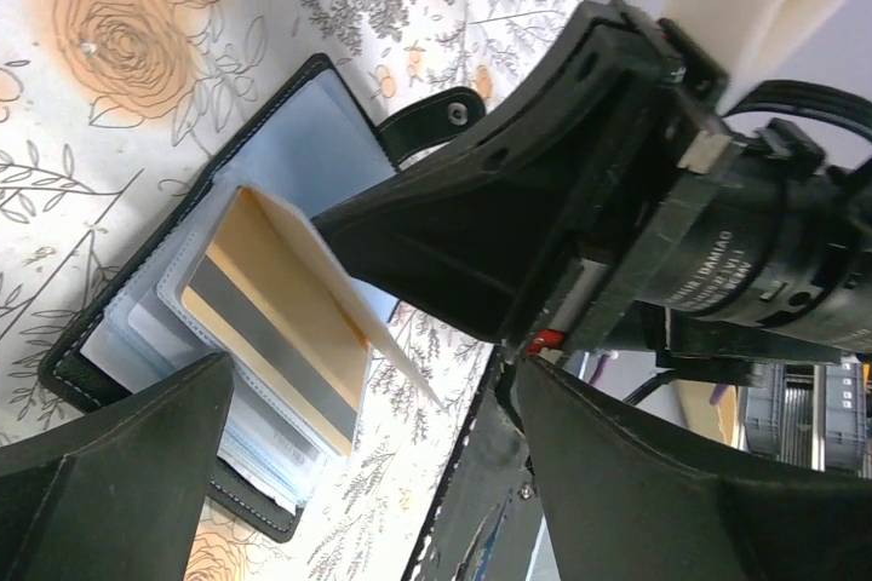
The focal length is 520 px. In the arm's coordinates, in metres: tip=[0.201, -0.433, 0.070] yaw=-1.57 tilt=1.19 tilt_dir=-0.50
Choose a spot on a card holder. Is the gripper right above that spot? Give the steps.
Card holder: at (428, 121)
Where the gripper would land: (294, 358)
Error right in the image ≈ 0.065 m
Error up in the image ≈ 0.100 m
Image right, in the arm's axes = (cos(yaw), sin(yaw)) = (cos(-1.57), sin(-1.57)) = (0.001, -1.000)
Image up, in the arm's axes = (-sin(yaw), cos(yaw)) = (1.000, 0.001)
Move = error right × image right + error up × image up = 0.065 × (0.001, -1.000) + 0.100 × (1.000, 0.001) = (0.100, -0.065) m
Goal = tip + move = (0.201, -0.433) + (0.100, -0.065) = (0.301, -0.498) m
Distance to move = √(0.100² + (-0.065)²) = 0.119 m
Lined up (within 0.02 m)? 0.119 ≥ 0.02, so no
